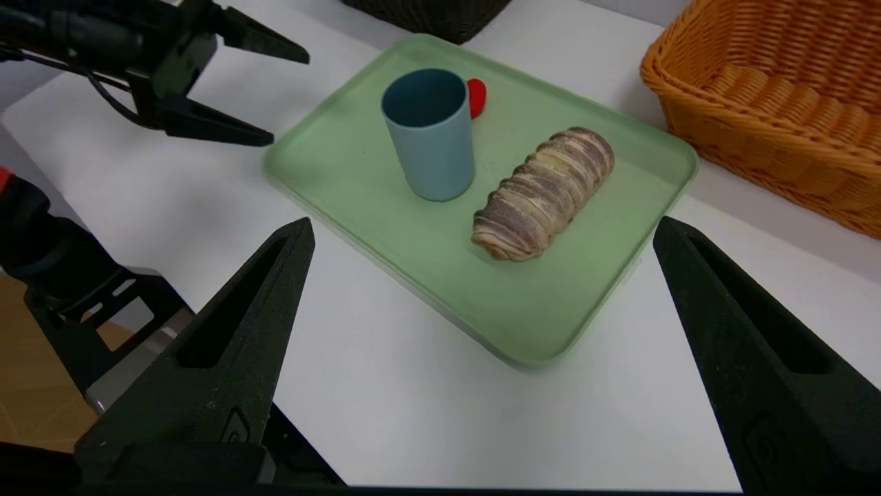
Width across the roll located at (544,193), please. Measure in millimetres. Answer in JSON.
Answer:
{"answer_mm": 67}
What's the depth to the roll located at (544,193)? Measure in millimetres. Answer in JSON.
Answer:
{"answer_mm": 370}
